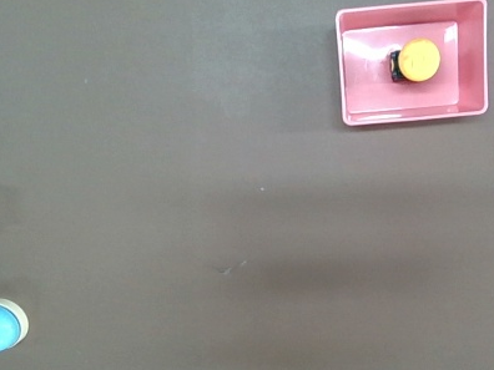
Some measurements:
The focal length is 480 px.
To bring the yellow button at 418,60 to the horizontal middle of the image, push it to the left.
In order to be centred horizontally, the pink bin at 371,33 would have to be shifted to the left.
